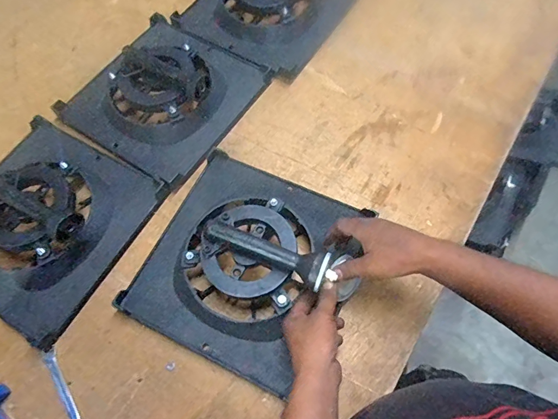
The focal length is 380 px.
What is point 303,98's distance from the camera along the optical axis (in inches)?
28.63

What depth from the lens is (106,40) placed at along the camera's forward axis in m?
0.802

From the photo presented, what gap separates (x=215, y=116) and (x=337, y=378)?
0.471 m

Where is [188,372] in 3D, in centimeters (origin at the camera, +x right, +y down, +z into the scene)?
(-12.7, 22.8, 53.5)

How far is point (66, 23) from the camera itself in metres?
0.816

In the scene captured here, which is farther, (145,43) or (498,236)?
(498,236)

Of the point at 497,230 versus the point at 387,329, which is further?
the point at 497,230

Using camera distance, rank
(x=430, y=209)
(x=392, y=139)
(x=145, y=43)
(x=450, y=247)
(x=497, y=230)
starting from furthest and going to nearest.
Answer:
(x=497, y=230)
(x=145, y=43)
(x=392, y=139)
(x=430, y=209)
(x=450, y=247)

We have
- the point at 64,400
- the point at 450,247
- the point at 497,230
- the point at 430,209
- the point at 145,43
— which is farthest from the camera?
the point at 497,230

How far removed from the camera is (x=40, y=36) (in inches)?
31.57

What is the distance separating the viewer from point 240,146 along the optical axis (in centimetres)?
68.7

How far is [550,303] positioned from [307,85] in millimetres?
536

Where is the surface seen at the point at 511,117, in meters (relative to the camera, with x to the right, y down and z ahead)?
(0.417, -0.165, 0.686)

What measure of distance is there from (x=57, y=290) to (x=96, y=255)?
0.231 feet

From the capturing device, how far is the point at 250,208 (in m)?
0.556

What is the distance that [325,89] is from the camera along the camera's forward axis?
2.405 ft

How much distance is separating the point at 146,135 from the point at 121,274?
24.9 centimetres

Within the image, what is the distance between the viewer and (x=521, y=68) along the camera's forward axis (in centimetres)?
72.8

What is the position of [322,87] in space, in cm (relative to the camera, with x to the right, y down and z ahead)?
(8.3, -23.6, 73.6)

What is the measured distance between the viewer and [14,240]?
0.564 metres

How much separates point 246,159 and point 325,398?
41.2 centimetres

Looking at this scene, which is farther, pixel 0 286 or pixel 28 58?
pixel 28 58

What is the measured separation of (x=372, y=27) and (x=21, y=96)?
2.341 ft
